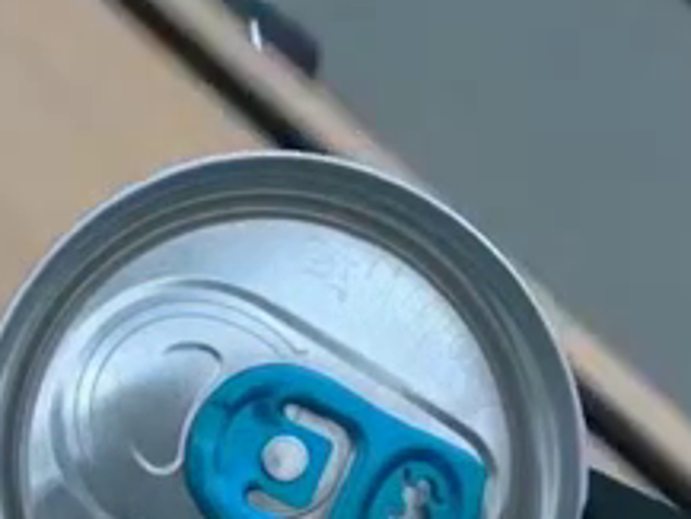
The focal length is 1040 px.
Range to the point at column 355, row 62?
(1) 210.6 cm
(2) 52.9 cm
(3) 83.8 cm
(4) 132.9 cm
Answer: (4) 132.9 cm
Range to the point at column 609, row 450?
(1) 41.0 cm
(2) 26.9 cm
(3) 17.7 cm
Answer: (2) 26.9 cm
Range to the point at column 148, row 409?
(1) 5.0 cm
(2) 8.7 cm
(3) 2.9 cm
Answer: (2) 8.7 cm
